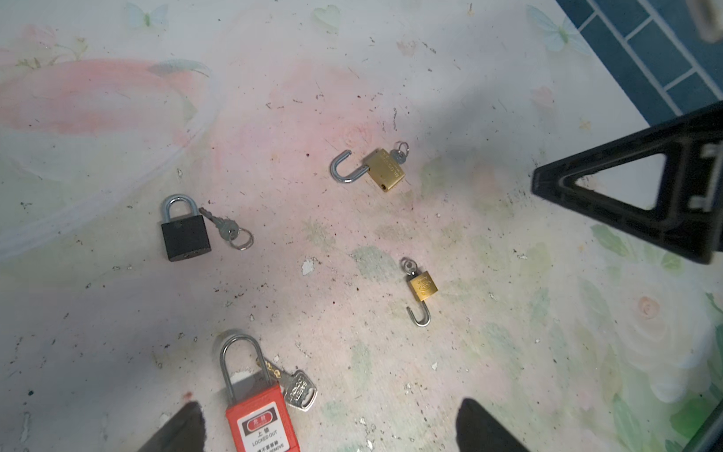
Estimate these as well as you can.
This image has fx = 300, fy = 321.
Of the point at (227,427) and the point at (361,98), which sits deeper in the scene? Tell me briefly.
I think the point at (361,98).
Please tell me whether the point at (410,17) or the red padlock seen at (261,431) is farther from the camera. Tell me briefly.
Looks like the point at (410,17).
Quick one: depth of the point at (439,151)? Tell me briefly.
Depth: 34.8 cm.
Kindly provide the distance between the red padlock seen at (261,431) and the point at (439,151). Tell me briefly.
My estimate is 30.2 cm.
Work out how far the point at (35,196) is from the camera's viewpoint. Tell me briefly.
The point at (35,196) sits about 20.6 cm away.
